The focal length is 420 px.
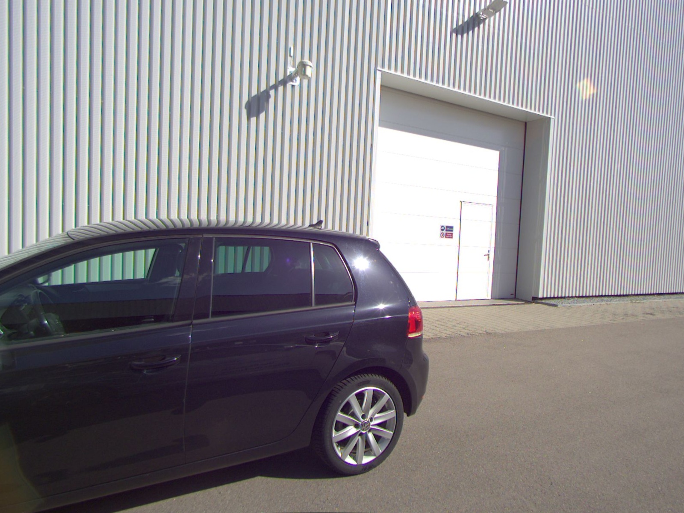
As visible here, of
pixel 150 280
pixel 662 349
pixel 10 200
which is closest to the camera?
pixel 150 280

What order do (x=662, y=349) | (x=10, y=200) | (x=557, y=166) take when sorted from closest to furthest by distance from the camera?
(x=10, y=200), (x=662, y=349), (x=557, y=166)

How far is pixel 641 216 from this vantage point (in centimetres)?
1293

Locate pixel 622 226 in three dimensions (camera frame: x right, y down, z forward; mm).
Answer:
(7994, -818, 12392)

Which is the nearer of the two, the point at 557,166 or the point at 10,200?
the point at 10,200

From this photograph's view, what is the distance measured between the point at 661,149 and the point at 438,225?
8573 mm

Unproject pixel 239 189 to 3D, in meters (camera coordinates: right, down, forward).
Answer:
(-1.66, -1.04, 6.71)

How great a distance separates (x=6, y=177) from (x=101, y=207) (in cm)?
111

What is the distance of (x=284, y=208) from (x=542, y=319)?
530cm

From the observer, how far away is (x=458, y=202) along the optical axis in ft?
32.9

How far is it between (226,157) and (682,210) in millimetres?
14932

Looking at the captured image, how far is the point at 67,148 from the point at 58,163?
226mm

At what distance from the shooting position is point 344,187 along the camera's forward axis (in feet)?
25.3

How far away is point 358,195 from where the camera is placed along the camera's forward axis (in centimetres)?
787

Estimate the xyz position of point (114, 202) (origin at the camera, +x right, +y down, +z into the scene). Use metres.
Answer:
(-3.20, -0.73, 5.80)

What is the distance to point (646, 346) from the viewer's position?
6.51 meters

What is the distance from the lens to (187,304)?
2024 millimetres

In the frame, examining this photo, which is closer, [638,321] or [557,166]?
[638,321]

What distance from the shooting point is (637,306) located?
10.5 metres

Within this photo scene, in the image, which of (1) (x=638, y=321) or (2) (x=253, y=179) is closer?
(2) (x=253, y=179)

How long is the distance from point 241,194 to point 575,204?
8.89m

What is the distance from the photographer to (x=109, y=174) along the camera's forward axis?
19.0 feet

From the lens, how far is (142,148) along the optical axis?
6.01 metres
